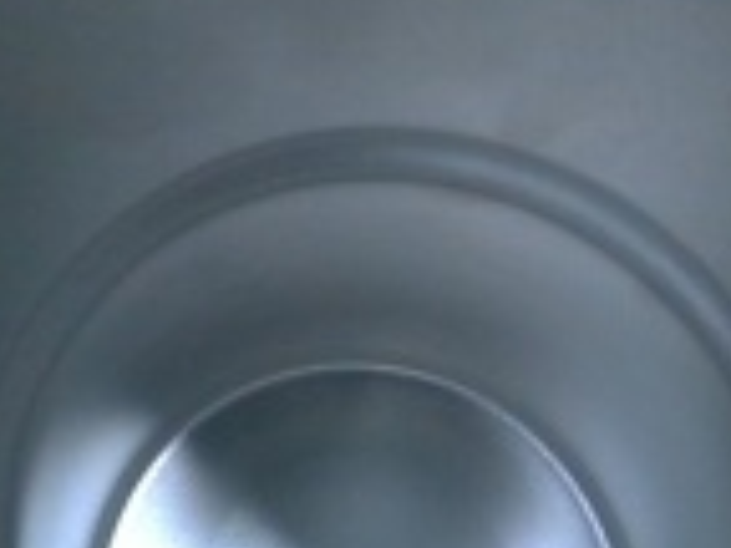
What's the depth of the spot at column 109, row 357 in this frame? Around 10.2cm
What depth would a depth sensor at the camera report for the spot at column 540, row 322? Around 11.5cm
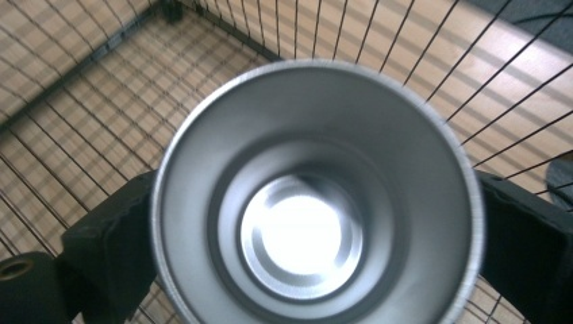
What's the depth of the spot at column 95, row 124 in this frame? Around 18.0cm
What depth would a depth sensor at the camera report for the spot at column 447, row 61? Around 19.3cm
